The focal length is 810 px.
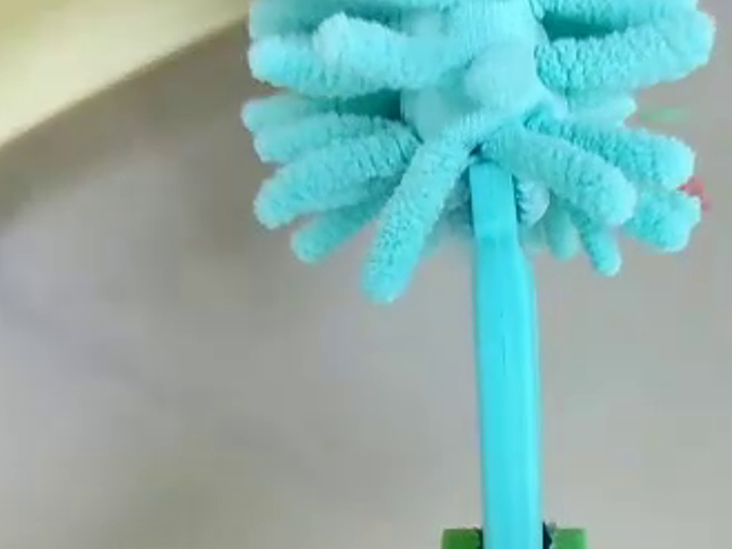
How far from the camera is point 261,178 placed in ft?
1.079

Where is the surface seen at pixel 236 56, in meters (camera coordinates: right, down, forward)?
(-0.055, -0.091, 0.327)

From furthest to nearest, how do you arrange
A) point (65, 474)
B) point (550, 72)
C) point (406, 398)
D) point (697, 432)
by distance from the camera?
point (697, 432) → point (406, 398) → point (65, 474) → point (550, 72)

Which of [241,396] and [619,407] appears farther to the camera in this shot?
[619,407]

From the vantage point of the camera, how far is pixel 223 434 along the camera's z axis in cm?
32.3

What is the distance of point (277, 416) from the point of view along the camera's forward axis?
1.077ft

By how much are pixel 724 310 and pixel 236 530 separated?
10.20 inches

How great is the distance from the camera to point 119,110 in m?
0.316

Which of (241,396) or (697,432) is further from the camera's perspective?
(697,432)

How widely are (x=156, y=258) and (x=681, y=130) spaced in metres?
0.255

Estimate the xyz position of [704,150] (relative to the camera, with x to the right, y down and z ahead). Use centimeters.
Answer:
(16.8, -6.6, 37.9)

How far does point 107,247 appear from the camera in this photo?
0.314 m

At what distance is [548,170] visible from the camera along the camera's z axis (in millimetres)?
122

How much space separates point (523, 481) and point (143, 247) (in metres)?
0.231

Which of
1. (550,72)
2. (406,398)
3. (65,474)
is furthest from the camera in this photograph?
(406,398)

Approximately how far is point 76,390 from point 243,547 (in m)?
0.095

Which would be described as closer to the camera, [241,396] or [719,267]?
[241,396]

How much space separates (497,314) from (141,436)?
0.751ft

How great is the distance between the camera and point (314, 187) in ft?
0.444

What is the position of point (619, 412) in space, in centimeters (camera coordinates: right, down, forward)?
(12.0, 6.5, 36.5)

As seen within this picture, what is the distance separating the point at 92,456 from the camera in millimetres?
310

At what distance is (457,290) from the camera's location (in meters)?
0.347

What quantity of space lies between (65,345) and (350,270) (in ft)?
0.398
